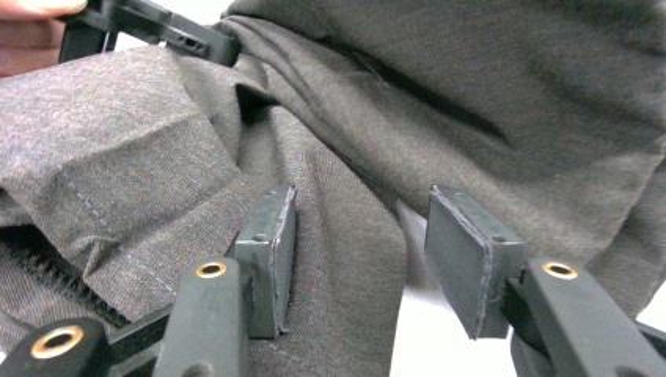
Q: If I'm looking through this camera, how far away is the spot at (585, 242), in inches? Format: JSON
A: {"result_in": 4.7}
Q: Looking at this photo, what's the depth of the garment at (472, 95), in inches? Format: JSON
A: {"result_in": 5.4}
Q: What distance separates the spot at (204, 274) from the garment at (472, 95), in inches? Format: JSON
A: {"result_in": 4.7}
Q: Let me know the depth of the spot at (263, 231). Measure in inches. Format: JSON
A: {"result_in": 3.0}
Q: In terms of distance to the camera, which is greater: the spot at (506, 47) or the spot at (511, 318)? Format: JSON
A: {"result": "spot at (506, 47)"}
